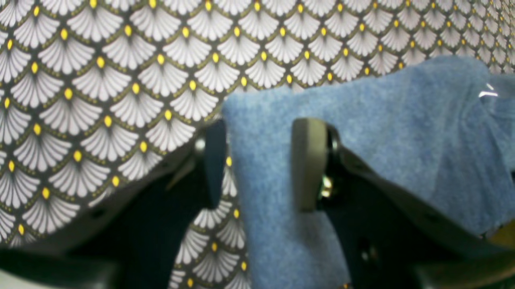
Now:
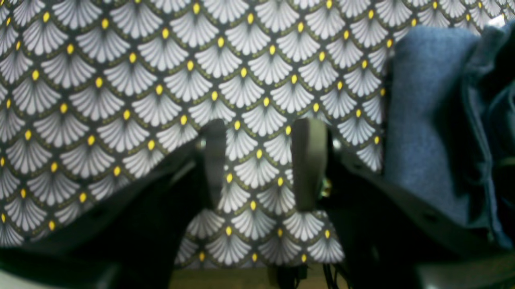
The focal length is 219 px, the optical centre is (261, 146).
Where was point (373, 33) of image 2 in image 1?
[200, 101]
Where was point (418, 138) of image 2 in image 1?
[260, 216]
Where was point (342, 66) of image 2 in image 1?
[170, 148]
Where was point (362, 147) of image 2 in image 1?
[221, 227]
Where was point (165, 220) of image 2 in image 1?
on the gripper
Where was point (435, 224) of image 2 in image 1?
on the gripper
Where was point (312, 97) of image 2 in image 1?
hidden
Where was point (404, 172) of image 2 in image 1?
[259, 254]
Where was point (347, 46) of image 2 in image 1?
[171, 124]
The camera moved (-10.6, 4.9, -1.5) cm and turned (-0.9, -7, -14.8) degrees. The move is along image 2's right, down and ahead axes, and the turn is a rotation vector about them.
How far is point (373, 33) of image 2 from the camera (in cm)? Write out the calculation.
Same point in image 1: (200, 101)
Lens distortion: small
Without the rotation = (200, 101) rotated by (0.9, 7, 14.8) degrees = (241, 88)
Parallax in x = 241 - 373 = -132 px
Pixels from centre = 241 - 261 = -20 px
Depth = (focal length · move right - pixels from centre · move ahead) / parallax = (219 · (-10.6) - (-20) · (-1.5)) / (-132) = (-2321.4 - 30) / (-132) = -2351.4 / (-132) = 17.8 cm
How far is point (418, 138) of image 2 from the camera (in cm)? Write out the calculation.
Same point in image 1: (260, 216)
Lens distortion: small
Without the rotation = (260, 216) rotated by (0.9, 7, 14.8) degrees = (269, 213)
Parallax in x = 269 - 418 = -149 px
Pixels from centre = 269 - 261 = 8 px
Depth = (focal length · move right - pixels from centre · move ahead) / parallax = (219 · (-10.6) - 8 · (-1.5)) / (-149) = (-2321.4 - (-12)) / (-149) = -2309.4 / (-149) = 15.5 cm
